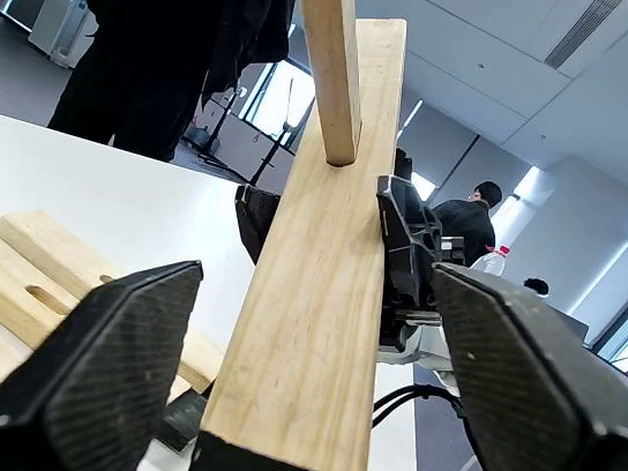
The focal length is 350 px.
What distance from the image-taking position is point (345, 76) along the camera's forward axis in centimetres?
11.7

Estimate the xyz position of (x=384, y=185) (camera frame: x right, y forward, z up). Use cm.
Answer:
(2.5, 12.1, 1.7)

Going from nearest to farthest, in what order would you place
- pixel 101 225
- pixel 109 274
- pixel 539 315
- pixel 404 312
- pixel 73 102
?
pixel 539 315 → pixel 404 312 → pixel 109 274 → pixel 101 225 → pixel 73 102

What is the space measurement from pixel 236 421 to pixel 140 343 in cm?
3.2

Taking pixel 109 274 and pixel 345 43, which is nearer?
pixel 345 43

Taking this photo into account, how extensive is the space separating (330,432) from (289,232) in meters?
0.062

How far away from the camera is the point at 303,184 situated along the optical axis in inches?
5.21

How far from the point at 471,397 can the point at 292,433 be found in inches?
1.61

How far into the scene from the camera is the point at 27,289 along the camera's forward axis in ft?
0.738

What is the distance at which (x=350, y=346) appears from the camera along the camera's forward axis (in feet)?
0.302

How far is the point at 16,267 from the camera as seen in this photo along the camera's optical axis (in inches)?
9.17

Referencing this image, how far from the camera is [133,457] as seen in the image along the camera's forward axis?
63 mm

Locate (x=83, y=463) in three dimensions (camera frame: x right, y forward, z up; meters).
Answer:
(-0.034, 0.051, -0.034)

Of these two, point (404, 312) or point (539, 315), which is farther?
point (404, 312)

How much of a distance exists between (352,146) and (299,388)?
0.289 feet

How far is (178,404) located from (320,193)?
0.182 metres

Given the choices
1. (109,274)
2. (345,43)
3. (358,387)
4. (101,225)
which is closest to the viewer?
(358,387)

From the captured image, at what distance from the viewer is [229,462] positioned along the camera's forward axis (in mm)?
77

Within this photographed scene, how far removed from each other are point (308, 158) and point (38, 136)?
0.551 m

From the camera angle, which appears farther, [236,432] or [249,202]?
[249,202]

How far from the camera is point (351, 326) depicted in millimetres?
96

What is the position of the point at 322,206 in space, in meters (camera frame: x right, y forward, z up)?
(0.003, 0.125, 0.010)

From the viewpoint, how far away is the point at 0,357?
0.166 meters
